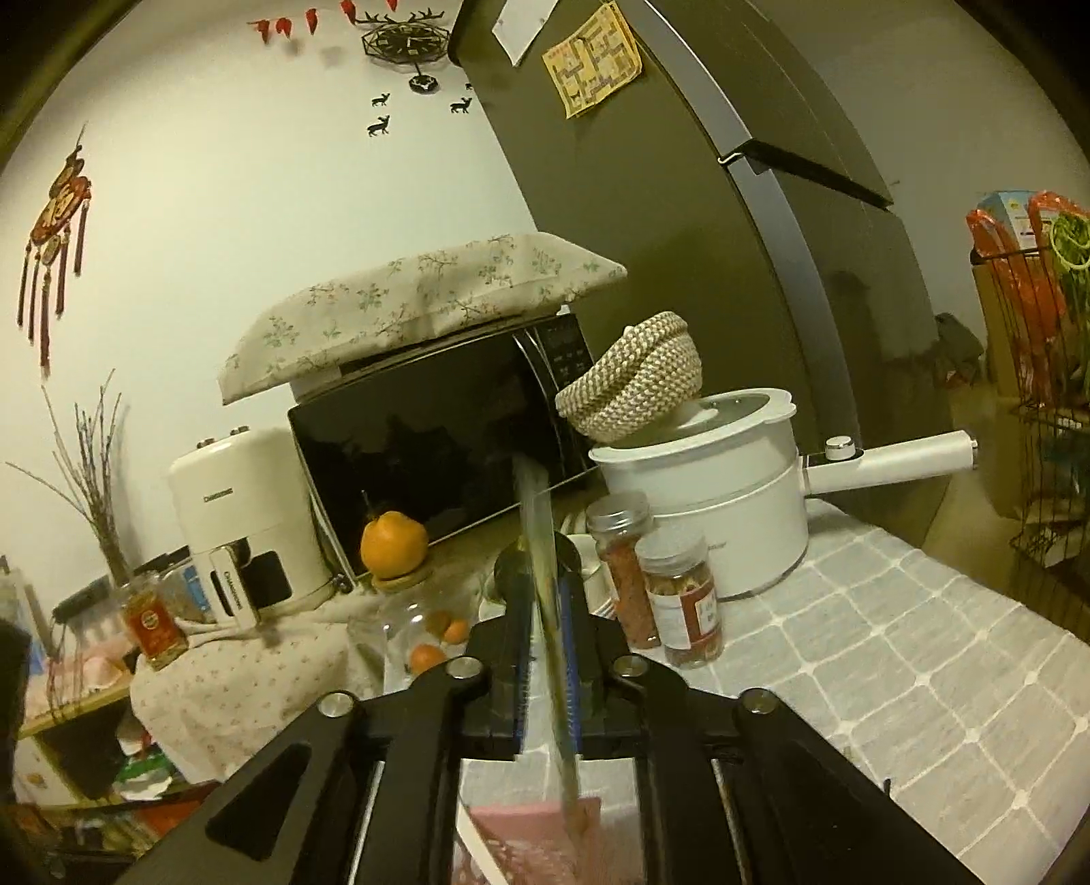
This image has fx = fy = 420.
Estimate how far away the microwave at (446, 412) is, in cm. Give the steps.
Actual span ≈ 25.7 cm
Endpoints: (418, 346), (491, 517)
Span in pixels = √((491 − 418)² + (517 − 346)²) = 186 px
Depth = focal length × actual span ÷ span in pixels = 420 × 25.7 ÷ 186 = 58.0 cm
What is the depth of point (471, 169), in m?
0.86
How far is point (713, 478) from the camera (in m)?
0.35
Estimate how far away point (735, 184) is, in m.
0.45
